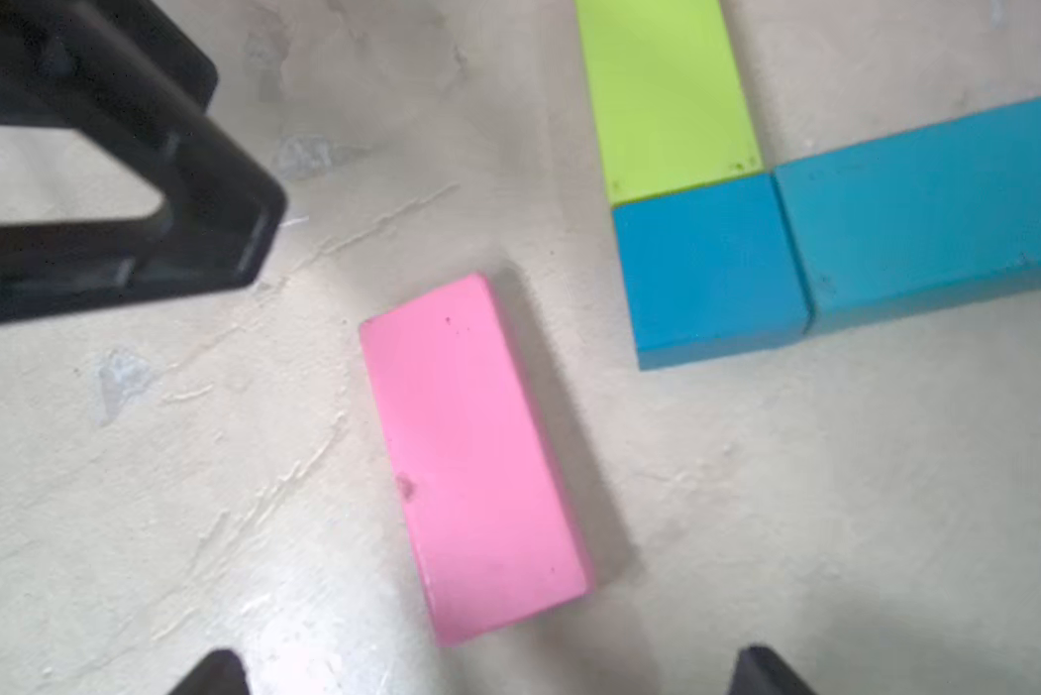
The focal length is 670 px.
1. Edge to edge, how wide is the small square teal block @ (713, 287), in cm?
Just about 3.0 cm.
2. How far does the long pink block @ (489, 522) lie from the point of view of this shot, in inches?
The camera is 4.7 in from the long pink block @ (489, 522).
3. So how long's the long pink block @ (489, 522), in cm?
I'd guess 5.9 cm.
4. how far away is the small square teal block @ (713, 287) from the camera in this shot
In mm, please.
122 mm.
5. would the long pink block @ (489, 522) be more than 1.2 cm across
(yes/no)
yes
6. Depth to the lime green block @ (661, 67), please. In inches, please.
It's about 5.5 in away.
